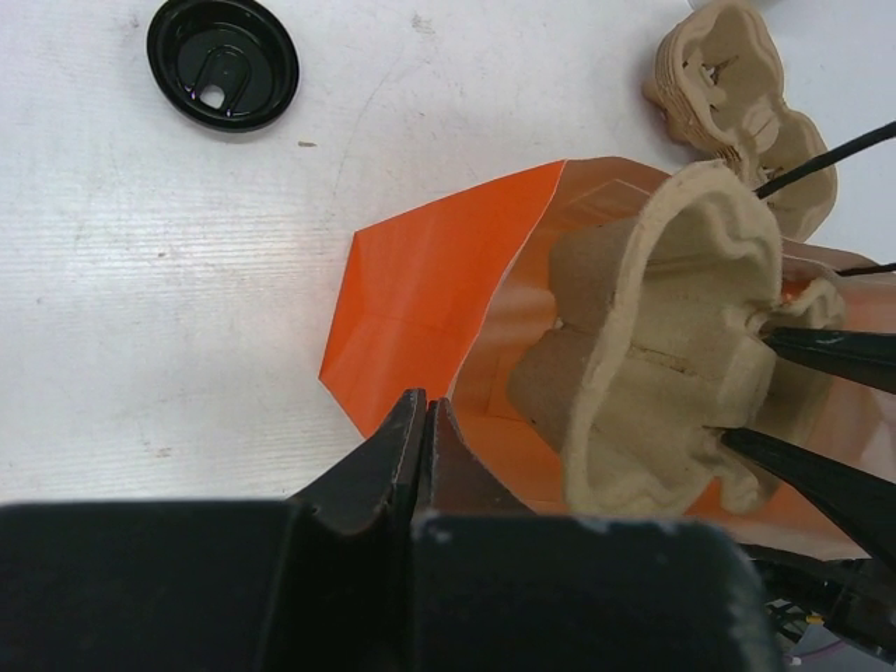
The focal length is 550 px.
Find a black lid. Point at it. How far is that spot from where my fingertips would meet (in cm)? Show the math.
Where the fingertips would meet: pixel (426, 405), depth ~ 14.9 cm
Black lid: pixel (221, 55), depth ~ 35.7 cm
Ahead = object depth - fingertip depth = 35.7 - 14.9 = 20.8 cm
Right of the fingertips ~ -14.1 cm
Down from the fingertips ~ -20.5 cm
Straight-line distance = sqrt(ahead**2 + right**2 + down**2) = sqrt(20.8**2 + (-14.1)**2 + (-20.5)**2) = 32.4 cm
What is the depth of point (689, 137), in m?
0.450
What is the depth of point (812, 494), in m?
0.172
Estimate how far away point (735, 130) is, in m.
0.451
